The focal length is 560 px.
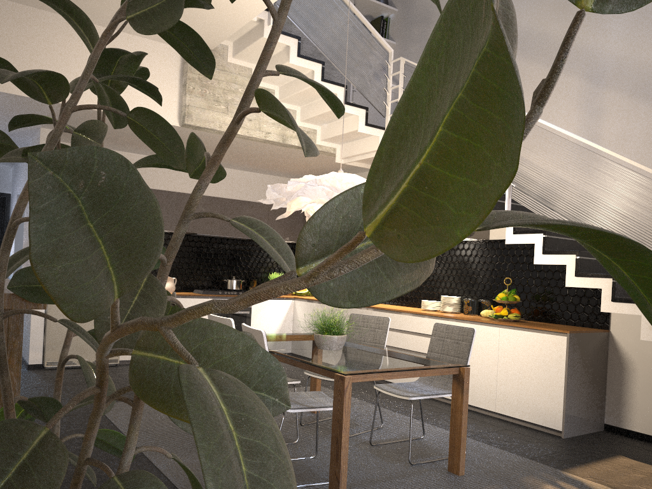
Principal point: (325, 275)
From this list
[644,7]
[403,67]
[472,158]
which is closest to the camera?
[472,158]

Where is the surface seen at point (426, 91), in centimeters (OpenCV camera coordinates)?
(6, -12, 36)

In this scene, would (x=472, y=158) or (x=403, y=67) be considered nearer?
(x=472, y=158)

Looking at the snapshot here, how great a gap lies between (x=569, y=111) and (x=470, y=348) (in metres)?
2.82

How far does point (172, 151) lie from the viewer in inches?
40.4

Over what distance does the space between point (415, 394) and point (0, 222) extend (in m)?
8.14

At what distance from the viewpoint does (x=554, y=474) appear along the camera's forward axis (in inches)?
147

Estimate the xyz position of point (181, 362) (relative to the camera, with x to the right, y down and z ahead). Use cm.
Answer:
(-15, 9, 58)

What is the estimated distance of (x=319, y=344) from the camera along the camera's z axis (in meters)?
4.00

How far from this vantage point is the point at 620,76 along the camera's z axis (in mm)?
4999

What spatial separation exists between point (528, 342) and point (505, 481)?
170 cm

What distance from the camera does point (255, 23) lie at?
5567mm

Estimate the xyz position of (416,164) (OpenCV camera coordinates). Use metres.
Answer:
(0.06, -0.07, 0.36)

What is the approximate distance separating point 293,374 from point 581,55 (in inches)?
182

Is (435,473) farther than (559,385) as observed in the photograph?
No

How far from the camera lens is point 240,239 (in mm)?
8394

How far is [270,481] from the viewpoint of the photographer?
17.0 inches

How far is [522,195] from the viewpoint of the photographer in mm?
4672

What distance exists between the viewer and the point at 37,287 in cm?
134

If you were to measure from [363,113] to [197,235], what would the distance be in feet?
10.5

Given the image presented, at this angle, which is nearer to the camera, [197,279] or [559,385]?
[559,385]

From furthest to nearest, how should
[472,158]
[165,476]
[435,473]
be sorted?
[435,473], [165,476], [472,158]

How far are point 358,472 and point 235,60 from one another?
451 centimetres
